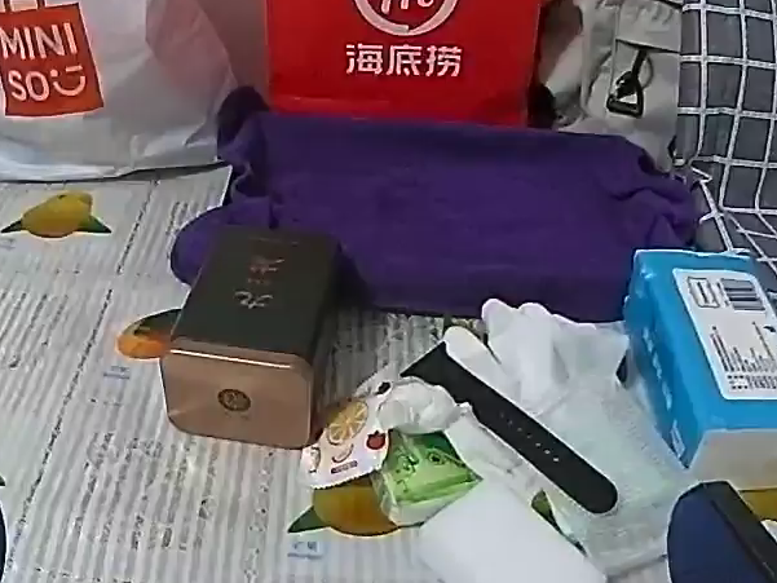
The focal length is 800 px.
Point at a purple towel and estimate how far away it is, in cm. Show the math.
Pixel: (444, 204)
Endpoints: (228, 188), (686, 248)
Apparent size = √((686 - 228)² + (248 - 188)²) = 462 px
True size ≈ 34.2 cm
Depth = focal length × true size / apparent size = 800 × 34.2 / 462 = 59.2 cm
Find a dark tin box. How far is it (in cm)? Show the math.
Pixel: (250, 334)
Endpoints: (175, 322), (322, 346)
Apparent size = √((322 - 175)² + (346 - 322)²) = 149 px
True size ≈ 8.1 cm
Depth = focal length × true size / apparent size = 800 × 8.1 / 149 = 43.5 cm
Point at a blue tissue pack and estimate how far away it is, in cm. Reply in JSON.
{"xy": [728, 379], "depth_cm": 40.1}
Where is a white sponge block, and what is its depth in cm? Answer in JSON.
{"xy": [515, 573], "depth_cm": 33.7}
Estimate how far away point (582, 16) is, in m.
0.652
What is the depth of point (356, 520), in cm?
39.5
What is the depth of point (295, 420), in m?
0.424
